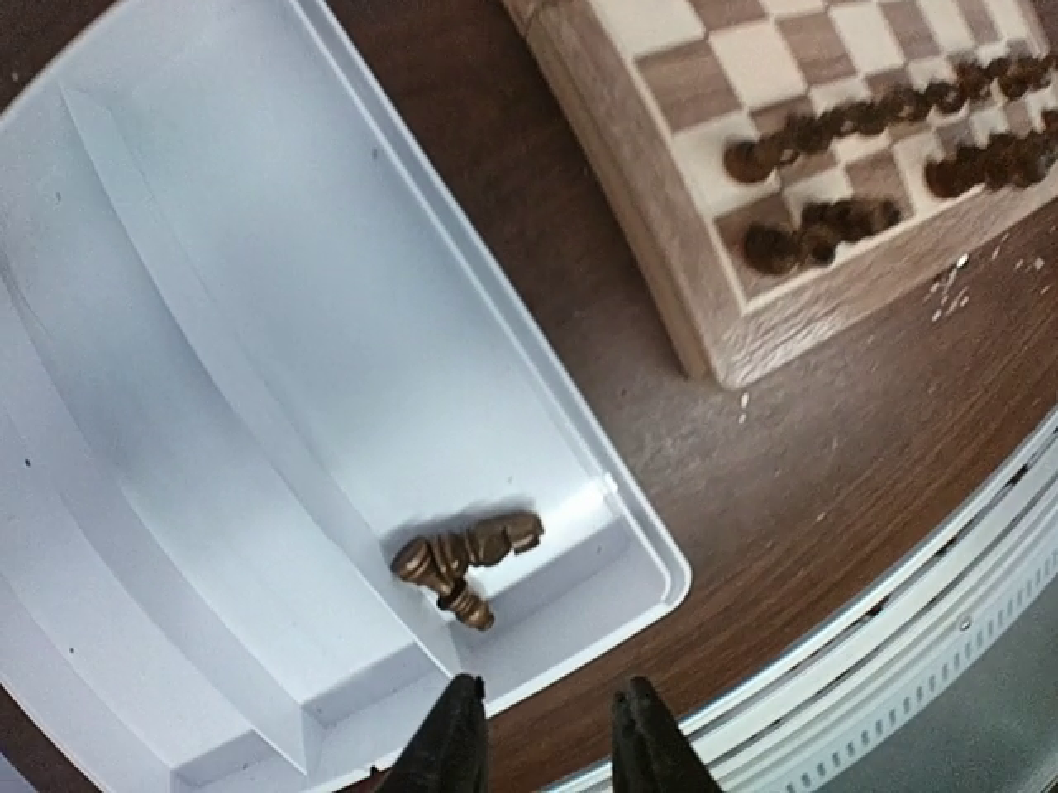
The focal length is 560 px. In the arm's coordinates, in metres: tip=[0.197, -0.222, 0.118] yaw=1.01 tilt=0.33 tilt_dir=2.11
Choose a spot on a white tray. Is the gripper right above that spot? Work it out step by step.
White tray: pixel (276, 370)
Going straight down, the gripper lands at: (507, 530)
Gap right in the image ≈ -0.080 m
Gap up in the image ≈ 0.055 m
Image right, in the arm's axes = (cos(yaw), sin(yaw)) = (cos(1.01), sin(1.01)) = (0.532, 0.847)
Image up, in the arm's axes = (-sin(yaw), cos(yaw)) = (-0.847, 0.532)
Move = gap right · image right + gap up · image up = -0.080 · (0.532, 0.847) + 0.055 · (-0.847, 0.532) = (-0.089, -0.038) m
Goal = tip + move = (0.197, -0.222) + (-0.089, -0.038) = (0.108, -0.260) m
Distance to move = √((-0.089)² + (-0.038)²) = 0.097 m
Lined up (within 0.02 m)? 0.097 ≥ 0.02, so no
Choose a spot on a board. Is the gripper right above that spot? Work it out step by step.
Board: pixel (658, 81)
Going straight down, the gripper lands at: (507, 530)
Gap right in the image ≈ 0.047 m
Gap up in the image ≈ 0.150 m
Image right, in the arm's axes = (cos(yaw), sin(yaw)) = (cos(1.01), sin(1.01)) = (0.532, 0.847)
Image up, in the arm's axes = (-sin(yaw), cos(yaw)) = (-0.847, 0.532)
Move = gap right · image right + gap up · image up = 0.047 · (0.532, 0.847) + 0.150 · (-0.847, 0.532) = (-0.102, 0.120) m
Goal = tip + move = (0.197, -0.222) + (-0.102, 0.120) = (0.095, -0.102) m
Distance to move = √((-0.102)² + 0.120²) = 0.157 m
Lined up (within 0.02 m)? 0.157 ≥ 0.02, so no
